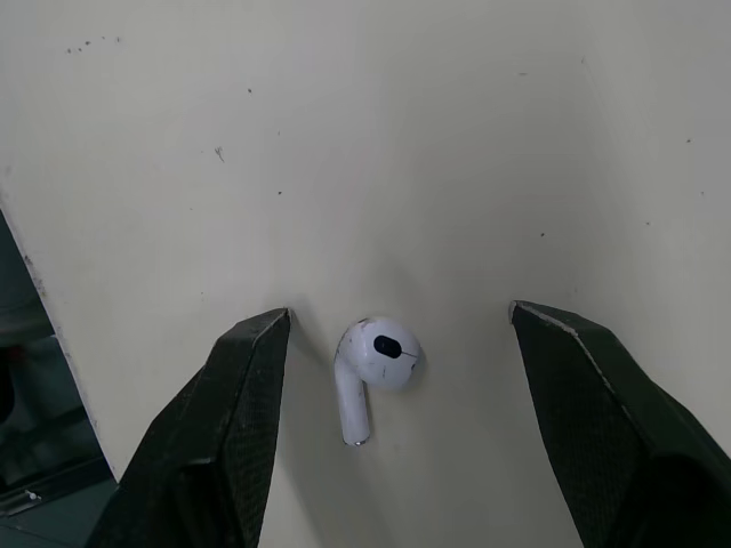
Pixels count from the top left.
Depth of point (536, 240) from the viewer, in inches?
4.1 in
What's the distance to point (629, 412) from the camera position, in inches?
2.4 in
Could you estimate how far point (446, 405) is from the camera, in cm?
10.5 cm
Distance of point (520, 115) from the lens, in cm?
10.1 cm
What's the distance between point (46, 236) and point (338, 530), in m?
0.099 m
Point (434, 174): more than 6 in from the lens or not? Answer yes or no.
no
